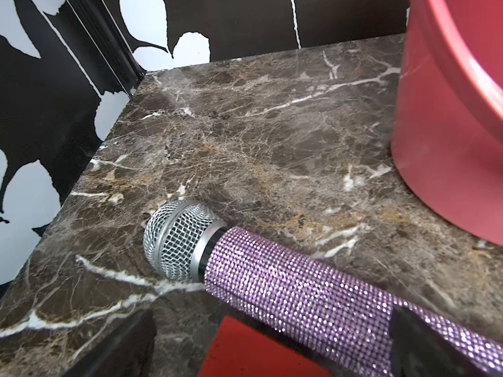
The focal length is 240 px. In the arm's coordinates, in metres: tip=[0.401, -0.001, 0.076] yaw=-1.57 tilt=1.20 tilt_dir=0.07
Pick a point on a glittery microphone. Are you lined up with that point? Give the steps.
Glittery microphone: at (302, 292)
Where the gripper would land, going straight down: (278, 336)
Offset right in the image ≈ 0.014 m
Offset up in the image ≈ 0.015 m
Image right, in the arm's axes = (cos(yaw), sin(yaw)) = (cos(-1.57), sin(-1.57)) = (0.001, -1.000)
Image up, in the arm's axes = (-sin(yaw), cos(yaw)) = (1.000, 0.001)
Move = offset right × image right + offset up × image up = 0.014 × (0.001, -1.000) + 0.015 × (1.000, 0.001) = (0.015, -0.014) m
Target = tip + move = (0.401, -0.001) + (0.015, -0.014) = (0.416, -0.015) m
Distance to move = √(0.015² + (-0.014)²) = 0.021 m
Lined up (within 0.02 m)? 0.021 ≥ 0.02, so no
